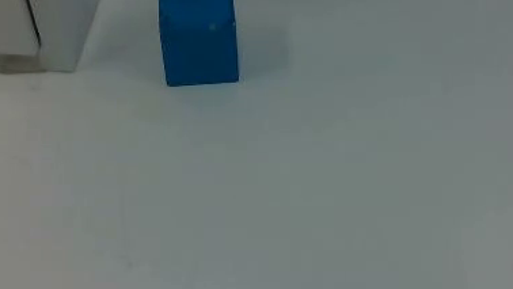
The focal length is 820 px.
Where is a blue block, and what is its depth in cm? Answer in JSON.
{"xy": [198, 34], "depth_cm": 52.8}
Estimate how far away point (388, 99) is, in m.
0.559
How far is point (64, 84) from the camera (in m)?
0.566
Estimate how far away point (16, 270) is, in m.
0.463
